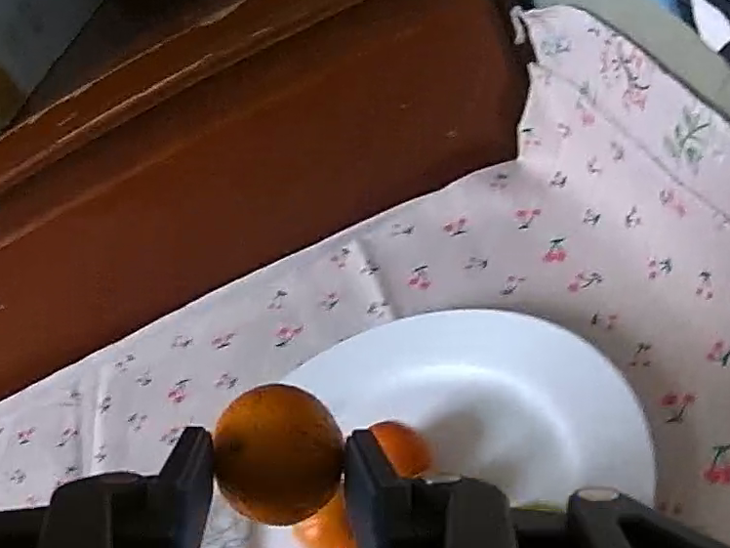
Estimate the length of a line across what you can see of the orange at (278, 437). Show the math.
Real span ≈ 2.8 cm
Endpoints: (278, 385), (278, 525)
Span in pixels = 525 - 385 = 140 px
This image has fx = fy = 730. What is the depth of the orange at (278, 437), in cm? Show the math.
Depth = focal length × real span / span in pixels = 730 × 2.8 / 140 = 14.6 cm
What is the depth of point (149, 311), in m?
0.472
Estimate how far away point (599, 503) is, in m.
0.083
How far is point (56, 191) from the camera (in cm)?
41.3
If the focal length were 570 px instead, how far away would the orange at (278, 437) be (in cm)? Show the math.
Depth = focal length × real span / span in pixels = 570 × 2.8 / 140 = 11.4 cm
